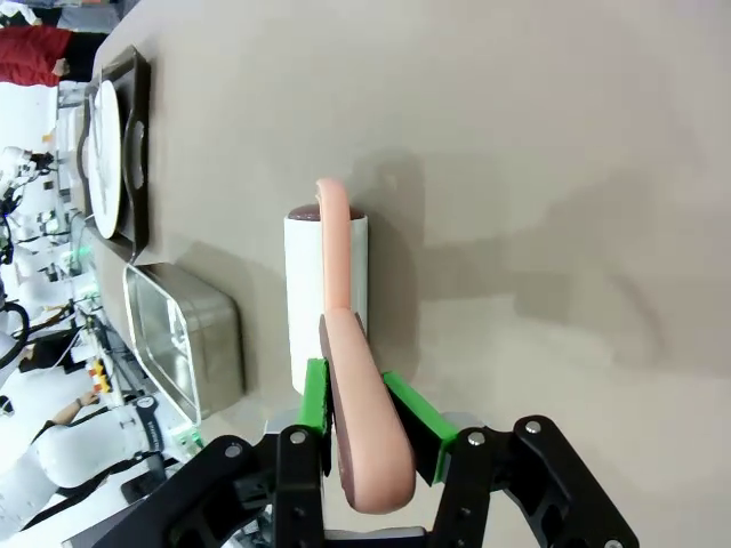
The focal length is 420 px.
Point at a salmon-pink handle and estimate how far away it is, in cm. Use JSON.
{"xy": [331, 191], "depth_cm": 17.3}
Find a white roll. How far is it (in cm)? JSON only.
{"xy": [303, 234], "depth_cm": 19.4}
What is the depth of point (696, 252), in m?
0.12
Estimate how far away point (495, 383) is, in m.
0.20
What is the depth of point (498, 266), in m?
0.18
